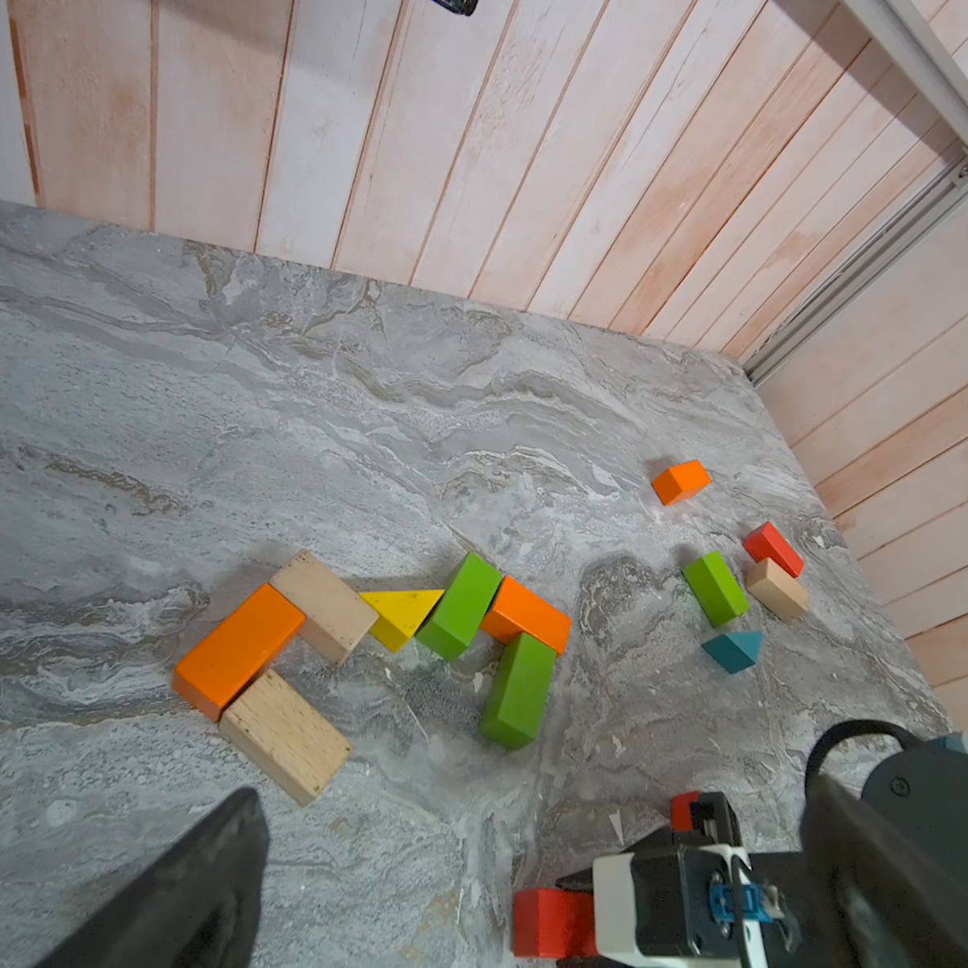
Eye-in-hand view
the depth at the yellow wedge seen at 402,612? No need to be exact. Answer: approx. 33cm
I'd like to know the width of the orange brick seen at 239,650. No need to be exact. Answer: approx. 3cm
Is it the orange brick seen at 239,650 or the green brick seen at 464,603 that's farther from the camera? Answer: the green brick
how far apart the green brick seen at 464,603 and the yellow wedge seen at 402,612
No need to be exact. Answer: approx. 4cm
